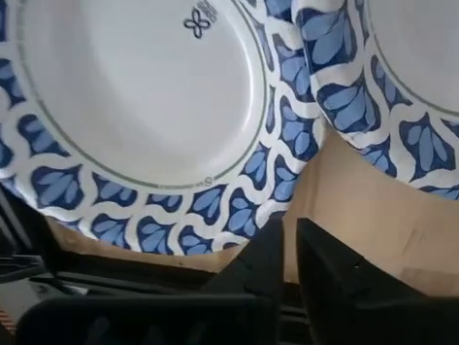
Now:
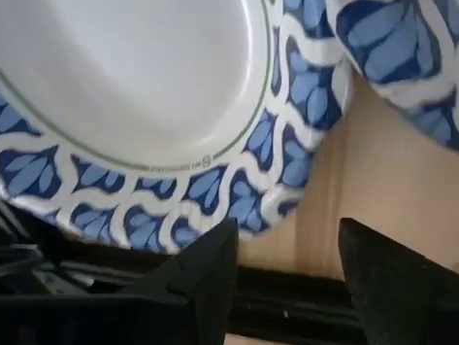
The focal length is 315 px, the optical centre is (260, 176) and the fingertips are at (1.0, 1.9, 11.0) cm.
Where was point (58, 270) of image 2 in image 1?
[53, 280]
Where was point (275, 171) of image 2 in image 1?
[268, 189]
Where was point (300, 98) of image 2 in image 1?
[289, 138]
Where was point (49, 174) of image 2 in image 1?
[74, 188]
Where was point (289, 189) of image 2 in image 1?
[279, 203]
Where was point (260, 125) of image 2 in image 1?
[255, 155]
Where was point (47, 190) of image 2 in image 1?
[71, 202]
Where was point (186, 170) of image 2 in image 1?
[191, 188]
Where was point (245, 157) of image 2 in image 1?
[242, 179]
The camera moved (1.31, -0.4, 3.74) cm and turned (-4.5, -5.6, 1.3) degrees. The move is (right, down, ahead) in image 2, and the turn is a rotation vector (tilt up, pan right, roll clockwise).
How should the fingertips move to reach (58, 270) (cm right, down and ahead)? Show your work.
In image 1: (53, 280)
Lens distortion: small
With the camera's turn undone = (53, 280) rotated by (4.5, 5.6, -1.3) degrees = (100, 252)
Disparity in x = 100 − 58 = 42 px
Pixels from centre = 100 − 260 = -160 px
Depth = (focal length × move right − pixels from centre × move ahead) / disparity = (315 × 1.31 − (-160) × 3.74) / 42 = (412.65 − (-598.4)) / 42 = 1011.05 / 42 = 24.1 cm
Right of the camera ≈ -15.7 cm
Down from the camera ≈ 7.3 cm
Offset = (right, down, depth) − fingertips = (-15.7, 7.3, 24.1) − (1.0, 1.9, 11.0) = (-16.7, 5.4, 13.1) cm
Would closing now pinch that exact spot? no
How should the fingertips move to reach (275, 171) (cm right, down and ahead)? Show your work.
In image 1: (268, 189)
Lens distortion: small
With the camera's turn undone = (268, 189) rotated by (4.5, 5.6, -1.3) degrees = (299, 164)
Disparity in x = 299 − 275 = 24 px
Pixels from centre = 299 − 260 = 39 px
Depth = (focal length × move right − pixels from centre × move ahead) / disparity = (315 × 1.31 − 39 × 3.74) / 24 = (412.65 − 145.86) / 24 = 266.79 / 24 = 11.1 cm
Right of the camera = (x − centre x) × depth / focal length = (275 − 260) × 11.1 / 315 = 0.5 cm
Down from the camera = (y − centre y) × depth / focal length = (171 − 176) × 11.1 / 315 = -0.2 cm
Offset = (right, down, depth) − fingertips = (0.5, -0.2, 11.1) − (1.0, 1.9, 11.0) = (-0.5, -2.1, 0.1) cm
Would closing now pinch that exact spot? no
